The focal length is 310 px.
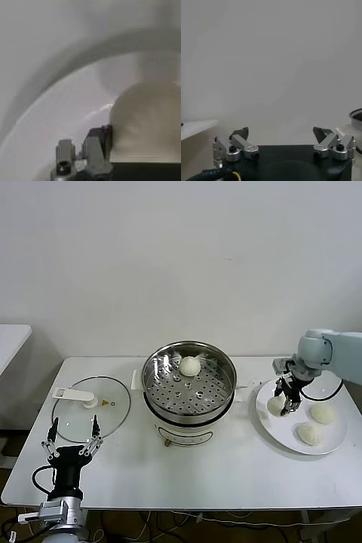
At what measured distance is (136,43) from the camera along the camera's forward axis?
308 mm

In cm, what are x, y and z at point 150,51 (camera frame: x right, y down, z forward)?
(5.6, -3.5, 28.2)

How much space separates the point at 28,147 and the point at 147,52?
14.1 centimetres

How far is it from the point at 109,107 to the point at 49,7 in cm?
11.4

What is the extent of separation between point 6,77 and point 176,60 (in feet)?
0.546

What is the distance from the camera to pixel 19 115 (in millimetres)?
326

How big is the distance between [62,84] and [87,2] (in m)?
0.085

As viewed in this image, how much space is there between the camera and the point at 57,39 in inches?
12.33

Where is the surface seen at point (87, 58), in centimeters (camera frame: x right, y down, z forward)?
(-0.2, -3.2, 31.3)

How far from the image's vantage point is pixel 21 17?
313 mm

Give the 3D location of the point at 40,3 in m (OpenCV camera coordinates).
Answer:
(-0.048, -0.085, 0.310)

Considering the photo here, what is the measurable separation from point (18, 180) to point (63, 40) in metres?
0.139

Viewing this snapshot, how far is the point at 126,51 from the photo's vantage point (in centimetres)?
30.9

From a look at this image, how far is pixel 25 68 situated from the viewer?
319 mm

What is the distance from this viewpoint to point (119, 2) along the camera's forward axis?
304mm

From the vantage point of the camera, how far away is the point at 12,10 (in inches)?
12.32

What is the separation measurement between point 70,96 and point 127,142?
0.086m

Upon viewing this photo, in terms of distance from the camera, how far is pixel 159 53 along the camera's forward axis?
0.281m
